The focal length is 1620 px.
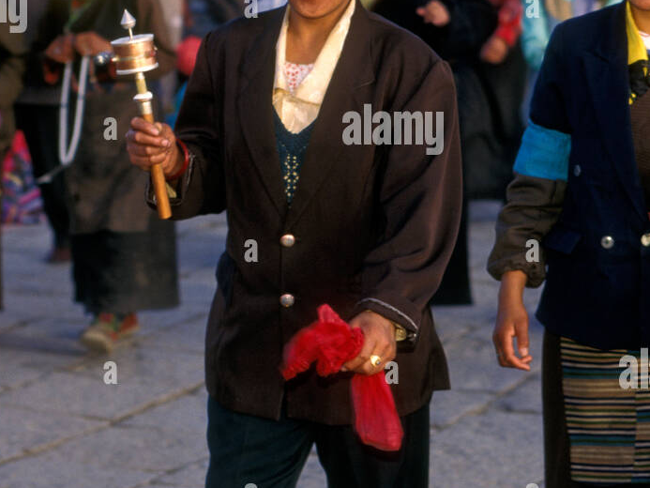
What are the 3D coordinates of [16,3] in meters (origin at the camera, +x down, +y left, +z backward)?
(-1.04, 1.34, -7.05)

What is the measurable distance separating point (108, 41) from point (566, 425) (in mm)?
3608

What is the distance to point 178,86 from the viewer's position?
10.3 m

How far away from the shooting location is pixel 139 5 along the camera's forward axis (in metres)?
6.51

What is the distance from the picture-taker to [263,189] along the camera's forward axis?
10.9 feet

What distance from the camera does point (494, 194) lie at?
288 inches

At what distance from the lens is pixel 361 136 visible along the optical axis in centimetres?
330

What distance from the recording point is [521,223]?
353 centimetres

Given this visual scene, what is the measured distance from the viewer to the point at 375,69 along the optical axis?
3340mm

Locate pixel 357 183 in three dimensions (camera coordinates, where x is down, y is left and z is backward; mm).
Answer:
(-123, -67, -3308)

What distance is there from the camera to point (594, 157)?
3.47 m

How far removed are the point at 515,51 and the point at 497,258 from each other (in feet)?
13.2

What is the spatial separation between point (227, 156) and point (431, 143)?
43cm

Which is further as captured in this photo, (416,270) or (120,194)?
(120,194)

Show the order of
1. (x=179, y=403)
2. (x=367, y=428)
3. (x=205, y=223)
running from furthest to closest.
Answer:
(x=205, y=223) → (x=179, y=403) → (x=367, y=428)

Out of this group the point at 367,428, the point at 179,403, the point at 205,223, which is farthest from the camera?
the point at 205,223

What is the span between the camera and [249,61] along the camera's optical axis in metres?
3.36

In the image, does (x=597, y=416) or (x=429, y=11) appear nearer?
(x=597, y=416)

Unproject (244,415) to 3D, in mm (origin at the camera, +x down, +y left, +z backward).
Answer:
(351, 165, -3362)

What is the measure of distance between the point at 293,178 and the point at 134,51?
48 cm

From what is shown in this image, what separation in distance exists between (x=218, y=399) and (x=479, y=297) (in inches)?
177

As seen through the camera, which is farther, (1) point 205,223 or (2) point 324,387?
(1) point 205,223

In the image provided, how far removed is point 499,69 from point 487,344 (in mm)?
1189
